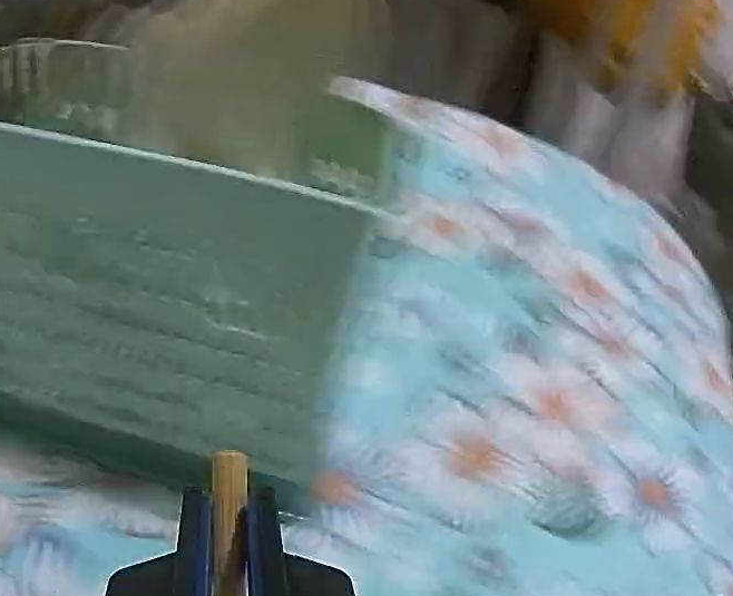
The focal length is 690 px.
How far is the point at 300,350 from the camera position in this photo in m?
0.187

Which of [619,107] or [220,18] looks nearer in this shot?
[220,18]

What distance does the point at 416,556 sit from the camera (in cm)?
23.0

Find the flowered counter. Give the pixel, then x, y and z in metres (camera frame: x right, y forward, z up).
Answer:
(500, 392), at (0.060, 0.295, -0.040)

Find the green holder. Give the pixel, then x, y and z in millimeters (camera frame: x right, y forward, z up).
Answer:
[110, 281], at (-70, 179, 5)

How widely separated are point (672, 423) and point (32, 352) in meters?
0.284

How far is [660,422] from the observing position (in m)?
0.307

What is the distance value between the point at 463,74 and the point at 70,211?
1.187 metres

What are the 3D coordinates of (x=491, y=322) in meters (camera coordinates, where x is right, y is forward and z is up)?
(0.061, 0.330, -0.011)

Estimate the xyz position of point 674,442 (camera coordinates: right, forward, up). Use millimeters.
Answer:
(150, 300, -65)

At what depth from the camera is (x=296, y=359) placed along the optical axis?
0.622 feet

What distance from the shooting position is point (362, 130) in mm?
191

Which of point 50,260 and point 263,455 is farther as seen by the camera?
point 263,455

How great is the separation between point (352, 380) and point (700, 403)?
0.193 m

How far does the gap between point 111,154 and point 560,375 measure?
233mm

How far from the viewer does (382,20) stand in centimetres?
119.0

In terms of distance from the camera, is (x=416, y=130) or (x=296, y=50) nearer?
(x=296, y=50)

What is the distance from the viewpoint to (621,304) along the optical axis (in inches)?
14.71

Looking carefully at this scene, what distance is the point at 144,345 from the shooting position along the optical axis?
0.193m
